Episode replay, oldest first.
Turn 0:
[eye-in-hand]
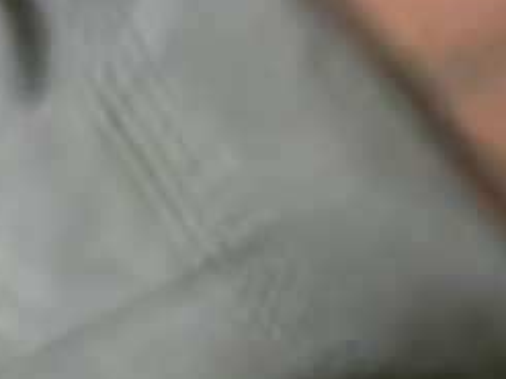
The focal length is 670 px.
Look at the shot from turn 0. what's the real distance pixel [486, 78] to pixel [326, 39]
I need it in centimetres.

3

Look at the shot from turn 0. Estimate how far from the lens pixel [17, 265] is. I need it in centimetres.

14

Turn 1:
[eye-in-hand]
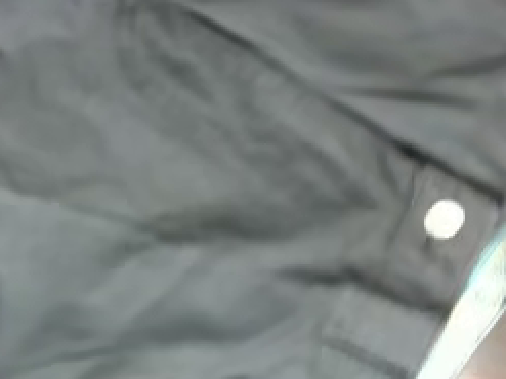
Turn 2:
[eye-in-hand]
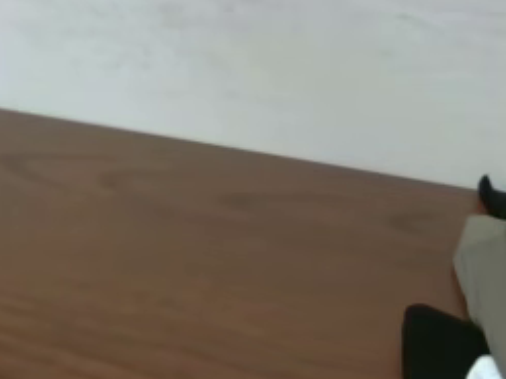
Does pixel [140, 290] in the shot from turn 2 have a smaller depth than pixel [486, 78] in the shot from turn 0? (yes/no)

No.

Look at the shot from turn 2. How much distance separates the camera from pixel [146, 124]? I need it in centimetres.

65

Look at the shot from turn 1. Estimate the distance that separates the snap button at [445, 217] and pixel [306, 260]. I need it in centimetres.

7

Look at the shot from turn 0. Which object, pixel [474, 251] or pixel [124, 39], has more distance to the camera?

pixel [124, 39]

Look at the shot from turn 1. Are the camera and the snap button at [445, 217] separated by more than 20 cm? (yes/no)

Yes.

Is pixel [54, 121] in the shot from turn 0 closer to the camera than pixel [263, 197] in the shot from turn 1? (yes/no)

Yes.

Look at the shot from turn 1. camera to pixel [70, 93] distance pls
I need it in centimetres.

37

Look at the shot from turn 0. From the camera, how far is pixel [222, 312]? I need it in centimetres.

12

